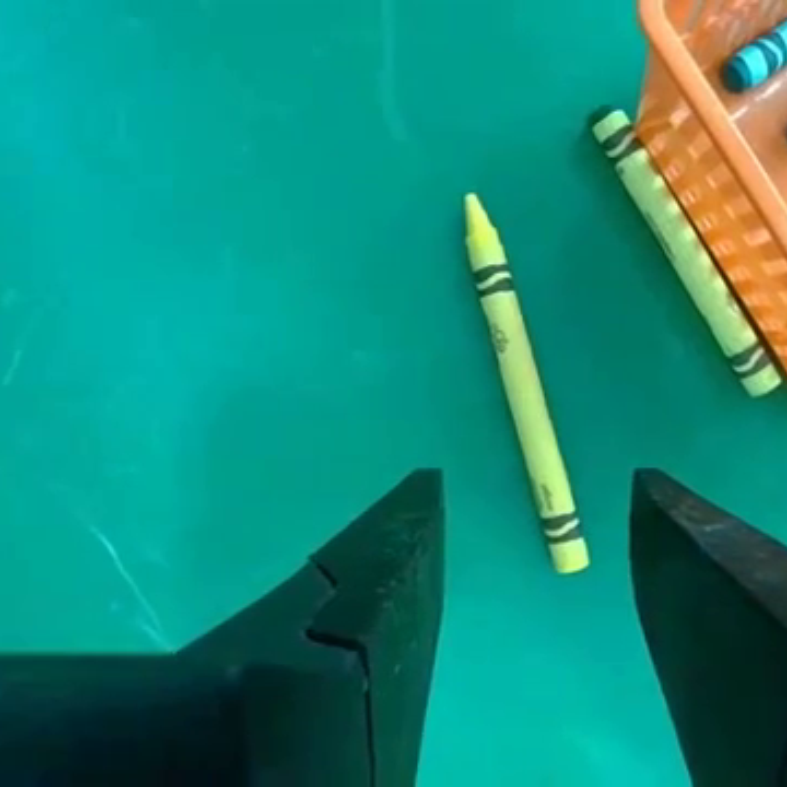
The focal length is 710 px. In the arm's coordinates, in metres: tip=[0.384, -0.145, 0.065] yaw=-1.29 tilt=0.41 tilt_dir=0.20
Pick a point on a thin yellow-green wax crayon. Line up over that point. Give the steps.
Thin yellow-green wax crayon: pixel (521, 412)
Spot straight below the gripper: (516, 477)
Gap right in the image: about 0.000 m
Gap up in the image: about 0.016 m
Image right, in the arm's axes = (cos(yaw), sin(yaw)) = (cos(-1.29), sin(-1.29)) = (0.277, -0.961)
Image up, in the arm's axes = (-sin(yaw), cos(yaw)) = (0.961, 0.277)
Move = gap right * image right + gap up * image up = 0.000 * (0.277, -0.961) + 0.016 * (0.961, 0.277) = (0.015, 0.004) m
Target = tip + move = (0.384, -0.145) + (0.015, 0.004) = (0.399, -0.141) m
Distance to move = sqrt(0.015^2 + 0.004^2) = 0.016 m
Lined up already (within 0.02 m)? 0.016 < 0.02, so yes
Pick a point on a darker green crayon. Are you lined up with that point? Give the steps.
Darker green crayon: pixel (683, 250)
Spot straight below the gripper: (516, 477)
Gap right in the image: about 0.039 m
Gap up in the image: about 0.054 m
Image right, in the arm's axes = (cos(yaw), sin(yaw)) = (cos(-1.29), sin(-1.29)) = (0.277, -0.961)
Image up, in the arm's axes = (-sin(yaw), cos(yaw)) = (0.961, 0.277)
Move = gap right * image right + gap up * image up = 0.039 * (0.277, -0.961) + 0.054 * (0.961, 0.277) = (0.063, -0.023) m
Target = tip + move = (0.384, -0.145) + (0.063, -0.023) = (0.447, -0.168) m
Distance to move = sqrt(0.063^2 + (-0.023)^2) = 0.067 m
Lined up (within 0.02 m)? 0.067 >= 0.02, so no
